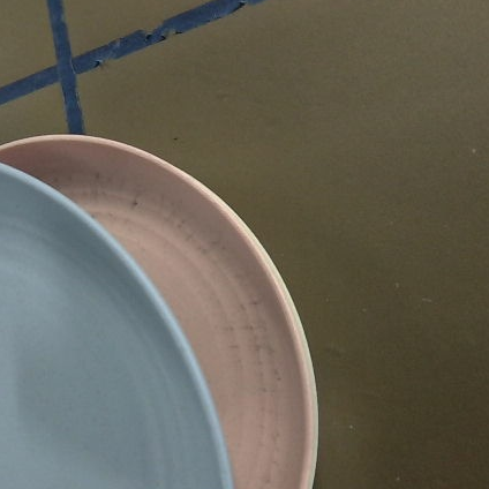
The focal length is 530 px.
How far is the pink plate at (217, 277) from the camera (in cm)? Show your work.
True size ≈ 16.6 cm
Edge pixels: (74, 136), (315, 455)
Size in the image = √((315 - 74)² + (455 - 136)²) = 400 px
Distance = focal length · true size / size in the image = 530 · 16.6 / 400 = 22.0 cm
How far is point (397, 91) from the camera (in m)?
0.224
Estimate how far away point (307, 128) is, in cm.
23.7
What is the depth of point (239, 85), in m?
0.250
